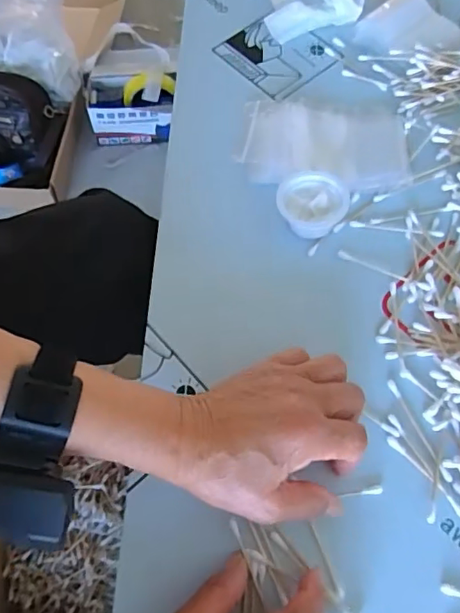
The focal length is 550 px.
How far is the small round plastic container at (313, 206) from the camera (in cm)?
43.4
